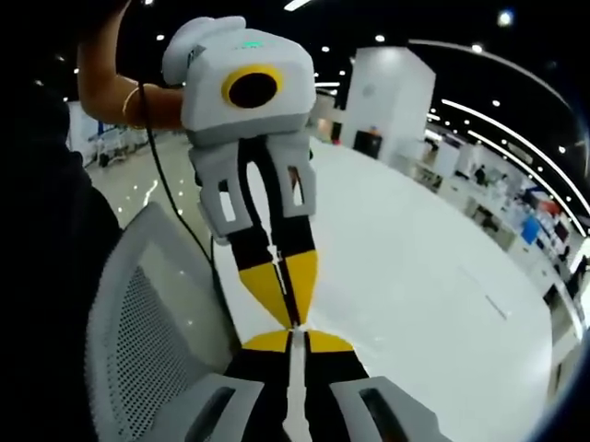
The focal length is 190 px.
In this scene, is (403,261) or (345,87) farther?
(345,87)

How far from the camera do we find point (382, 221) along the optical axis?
1.779ft

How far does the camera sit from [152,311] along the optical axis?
156 millimetres

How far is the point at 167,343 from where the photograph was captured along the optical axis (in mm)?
153

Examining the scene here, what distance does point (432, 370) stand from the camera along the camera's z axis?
196mm

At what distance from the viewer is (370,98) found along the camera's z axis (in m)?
1.977

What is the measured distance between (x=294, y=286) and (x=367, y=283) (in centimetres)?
26.5

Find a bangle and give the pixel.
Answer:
(128, 98)

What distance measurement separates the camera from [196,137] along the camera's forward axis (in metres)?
0.084

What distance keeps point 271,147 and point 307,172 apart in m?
0.027

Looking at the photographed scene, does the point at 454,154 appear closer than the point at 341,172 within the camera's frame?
No

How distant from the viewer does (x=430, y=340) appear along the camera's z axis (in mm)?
243

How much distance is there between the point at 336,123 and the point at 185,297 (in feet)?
11.008

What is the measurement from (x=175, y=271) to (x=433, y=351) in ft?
1.385

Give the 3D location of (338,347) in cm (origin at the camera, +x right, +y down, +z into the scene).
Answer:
(2.1, 5.5, 8.4)

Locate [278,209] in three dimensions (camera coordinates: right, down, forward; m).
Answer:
(-0.011, -0.017, 0.120)

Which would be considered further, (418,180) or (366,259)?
(418,180)

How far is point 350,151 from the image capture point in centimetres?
141.9
